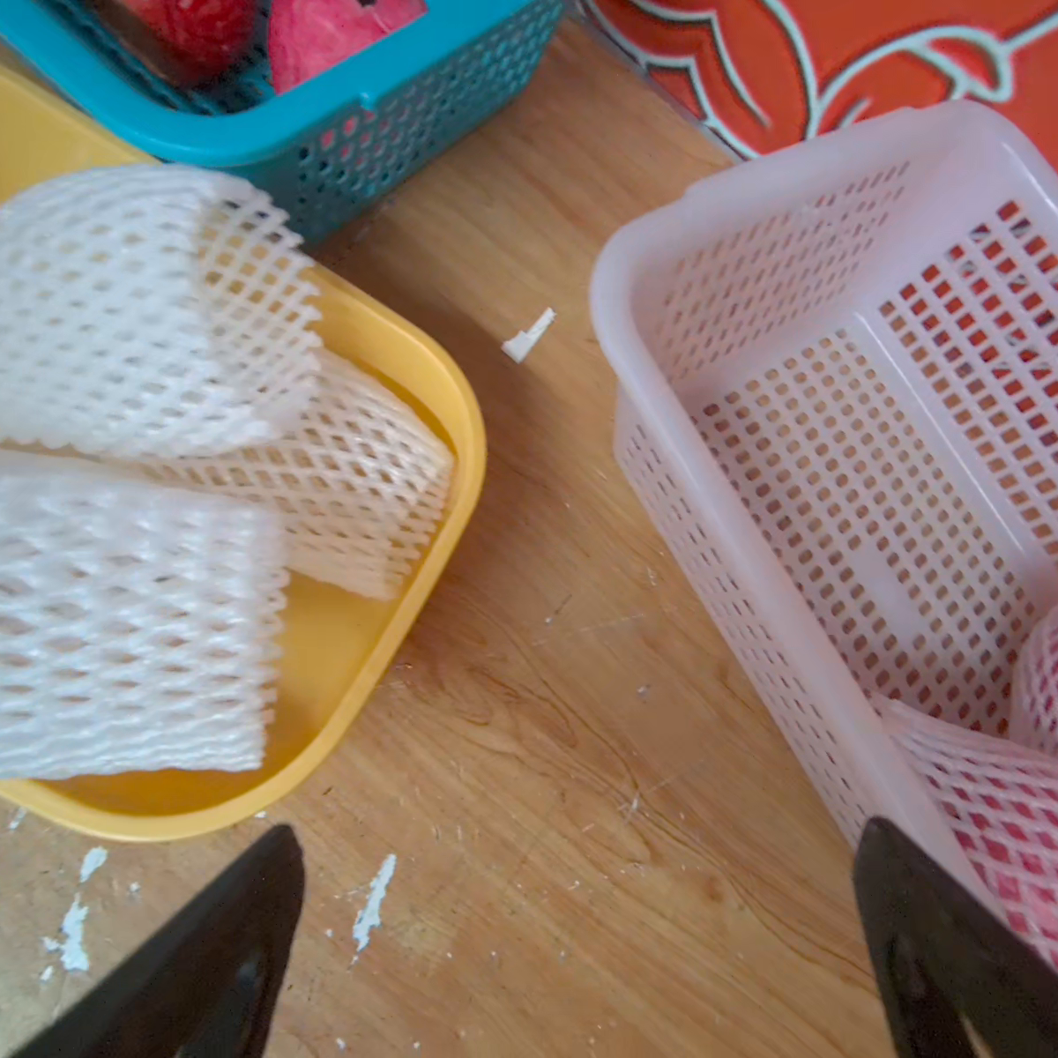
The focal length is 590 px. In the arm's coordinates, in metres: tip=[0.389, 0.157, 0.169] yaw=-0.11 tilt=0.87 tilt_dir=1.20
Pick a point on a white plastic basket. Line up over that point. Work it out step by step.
White plastic basket: at (672, 210)
Spot straight below the gripper: (469, 799)
Gap right in the picture ~ 0.041 m
Gap up in the picture ~ 0.182 m
Picture right, in the arm's axes = (cos(yaw), sin(yaw)) = (cos(-0.11), sin(-0.11)) = (0.994, -0.110)
Picture up, in the arm's axes = (-sin(yaw), cos(yaw)) = (0.110, 0.994)
Move = gap right * picture right + gap up * picture up = 0.041 * (0.994, -0.110) + 0.182 * (0.110, 0.994) = (0.061, 0.176) m
Target = tip + move = (0.389, 0.157) + (0.061, 0.176) = (0.450, 0.333) m
Distance to move = sqrt(0.061**2 + 0.176**2) = 0.186 m
Lined up before the move (within 0.02 m)? 0.186 >= 0.02, so no
